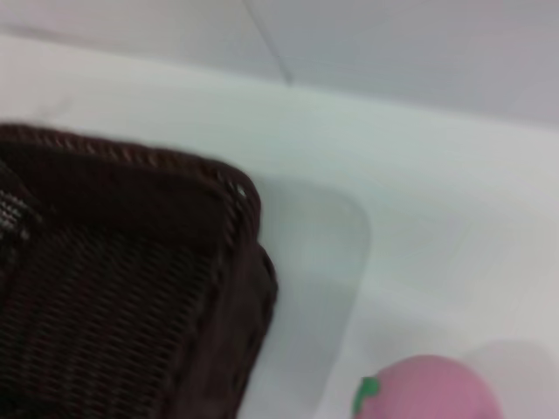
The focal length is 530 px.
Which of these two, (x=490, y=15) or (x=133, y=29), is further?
(x=133, y=29)

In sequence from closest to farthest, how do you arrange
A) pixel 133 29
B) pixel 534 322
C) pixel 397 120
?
pixel 534 322 < pixel 397 120 < pixel 133 29

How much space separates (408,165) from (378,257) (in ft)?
0.255

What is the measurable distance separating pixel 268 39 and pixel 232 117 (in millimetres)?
80

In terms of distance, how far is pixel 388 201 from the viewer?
1.314 ft

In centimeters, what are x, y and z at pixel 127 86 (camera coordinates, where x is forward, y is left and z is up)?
(57.0, 16.9, 13.3)

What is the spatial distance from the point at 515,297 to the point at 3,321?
42.3 centimetres

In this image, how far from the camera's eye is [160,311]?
0.422m

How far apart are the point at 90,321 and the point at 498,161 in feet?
1.131

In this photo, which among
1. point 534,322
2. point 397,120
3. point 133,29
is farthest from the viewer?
point 133,29

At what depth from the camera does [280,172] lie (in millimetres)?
449

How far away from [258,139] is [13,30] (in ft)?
1.312

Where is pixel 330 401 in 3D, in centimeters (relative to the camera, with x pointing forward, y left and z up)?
(35.7, -3.0, -12.9)

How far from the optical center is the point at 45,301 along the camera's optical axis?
469 millimetres

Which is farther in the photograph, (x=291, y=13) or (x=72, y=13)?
(x=72, y=13)

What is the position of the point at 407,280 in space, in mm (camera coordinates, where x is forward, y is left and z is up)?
(370, -85, -49)

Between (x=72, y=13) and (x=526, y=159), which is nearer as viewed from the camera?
(x=526, y=159)

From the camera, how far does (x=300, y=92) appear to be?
473 mm

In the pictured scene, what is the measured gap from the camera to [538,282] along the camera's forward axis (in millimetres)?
339

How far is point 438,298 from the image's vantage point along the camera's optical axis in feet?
1.174

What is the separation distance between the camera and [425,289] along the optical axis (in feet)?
1.192

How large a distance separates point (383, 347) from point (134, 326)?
19.8 centimetres

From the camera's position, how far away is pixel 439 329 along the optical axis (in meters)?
0.350
